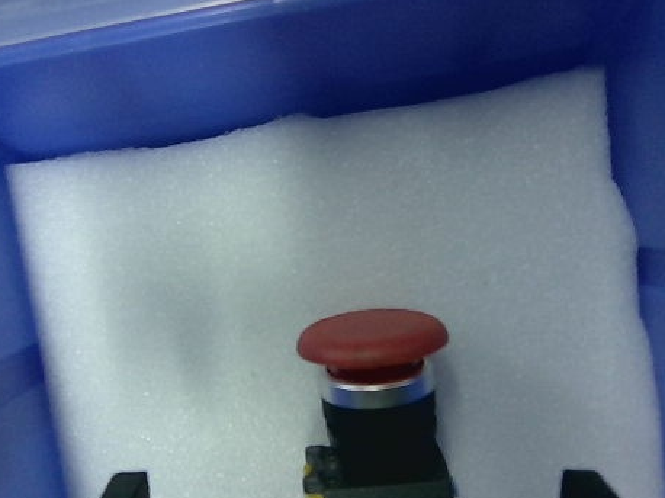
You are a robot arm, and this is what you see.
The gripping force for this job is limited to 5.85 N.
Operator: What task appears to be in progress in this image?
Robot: The gripper appears to be picking up or placing a push-button switch in a lined bin.
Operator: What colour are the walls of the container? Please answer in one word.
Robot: Blue
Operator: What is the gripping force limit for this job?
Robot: The gripping force limit is 5.85 N.
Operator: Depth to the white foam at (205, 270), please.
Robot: About 19.2 cm
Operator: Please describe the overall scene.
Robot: A push-button switch with a wide red mushroom-shaped cap, a silver collar and a black body lies on a sheet of white foam. The foam lines the bottom of a blue plastic container. Two dark tips, likely those of the gripper, are visible at the lower edge of the view.
